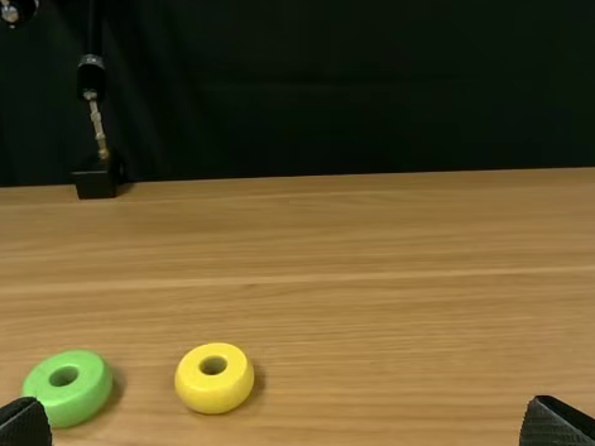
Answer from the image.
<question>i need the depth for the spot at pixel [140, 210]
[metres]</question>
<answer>Approx. 0.553 metres.</answer>
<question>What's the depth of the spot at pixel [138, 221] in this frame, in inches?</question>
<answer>Approx. 20.7 inches.</answer>
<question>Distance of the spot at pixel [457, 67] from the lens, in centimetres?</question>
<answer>Approx. 68.1 centimetres.</answer>
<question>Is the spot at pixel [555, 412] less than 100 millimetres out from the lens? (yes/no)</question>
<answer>Yes.</answer>
